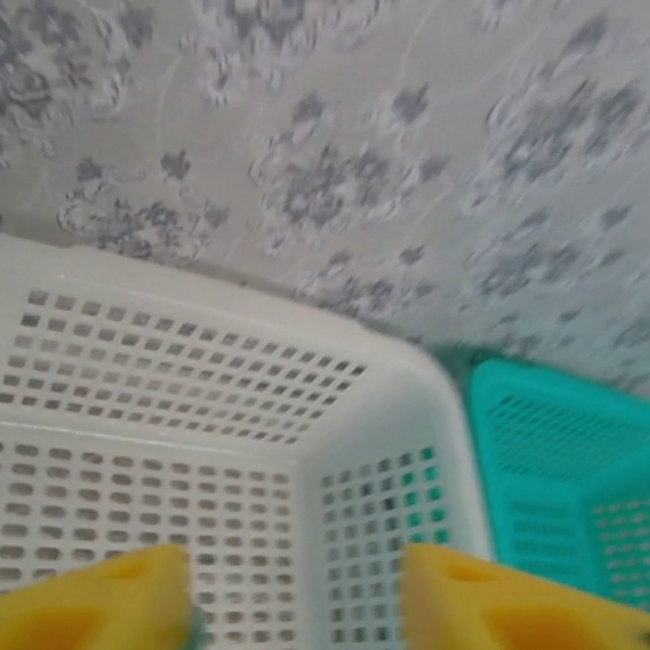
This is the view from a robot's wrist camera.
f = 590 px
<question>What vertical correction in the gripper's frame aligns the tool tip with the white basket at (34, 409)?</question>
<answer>Down 7.1 centimeters.</answer>
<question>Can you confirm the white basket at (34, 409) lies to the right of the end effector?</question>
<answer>Nope.</answer>
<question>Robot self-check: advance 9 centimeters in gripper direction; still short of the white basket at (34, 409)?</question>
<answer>Yep.</answer>
